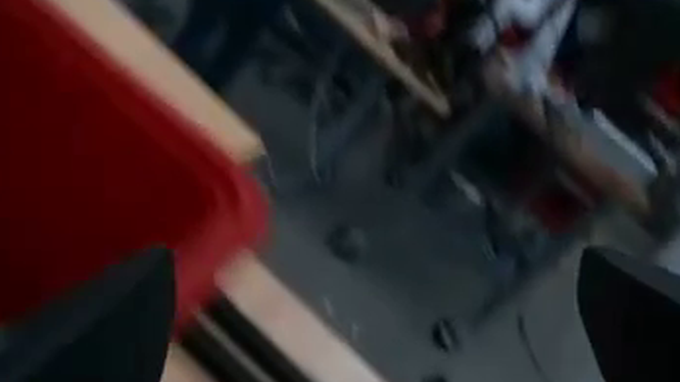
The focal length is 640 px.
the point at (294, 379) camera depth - 60.6 centimeters
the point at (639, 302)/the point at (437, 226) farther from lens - the point at (437, 226)
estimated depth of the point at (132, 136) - 34.1 centimeters
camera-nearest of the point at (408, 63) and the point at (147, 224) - the point at (147, 224)
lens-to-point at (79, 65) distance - 33.8 centimeters
